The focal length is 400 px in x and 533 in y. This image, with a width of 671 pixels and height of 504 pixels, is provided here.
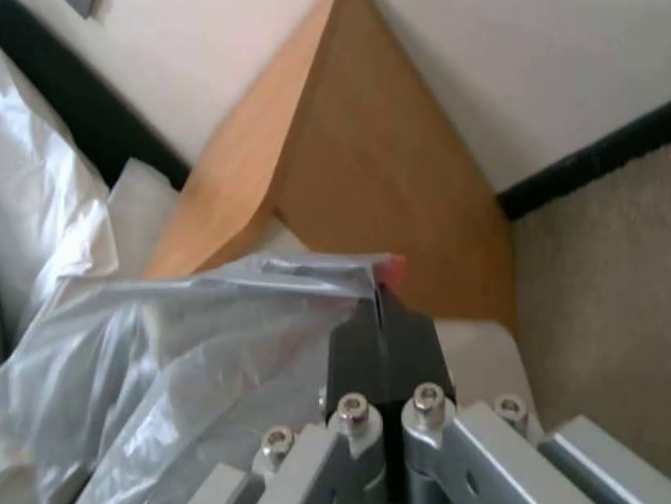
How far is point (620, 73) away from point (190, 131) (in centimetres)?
71.2

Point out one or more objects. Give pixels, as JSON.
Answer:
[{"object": "bag", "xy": [190, 335]}]

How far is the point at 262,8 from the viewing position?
1.904ft

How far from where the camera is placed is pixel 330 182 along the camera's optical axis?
1.260 feet

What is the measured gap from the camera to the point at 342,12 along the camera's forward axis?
0.471 metres

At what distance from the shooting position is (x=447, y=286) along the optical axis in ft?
1.611

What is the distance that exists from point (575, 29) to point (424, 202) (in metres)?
0.256

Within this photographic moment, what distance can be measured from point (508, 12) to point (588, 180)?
259 mm

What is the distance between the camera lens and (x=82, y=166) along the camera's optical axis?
2.258ft

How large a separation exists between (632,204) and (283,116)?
507 mm

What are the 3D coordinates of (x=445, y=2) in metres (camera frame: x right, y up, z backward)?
(0.144, 0.246, -0.507)

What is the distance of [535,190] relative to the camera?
648 mm

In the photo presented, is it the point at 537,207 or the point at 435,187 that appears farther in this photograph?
the point at 537,207

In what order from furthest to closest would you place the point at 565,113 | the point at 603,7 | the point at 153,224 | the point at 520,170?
the point at 153,224 > the point at 520,170 > the point at 565,113 > the point at 603,7

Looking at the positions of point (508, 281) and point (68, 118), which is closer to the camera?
point (508, 281)

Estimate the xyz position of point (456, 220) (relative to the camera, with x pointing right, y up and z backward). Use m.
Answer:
(0.172, 0.034, -0.551)

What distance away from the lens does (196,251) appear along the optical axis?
1.386 ft

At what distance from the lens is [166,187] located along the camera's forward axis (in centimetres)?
79.0
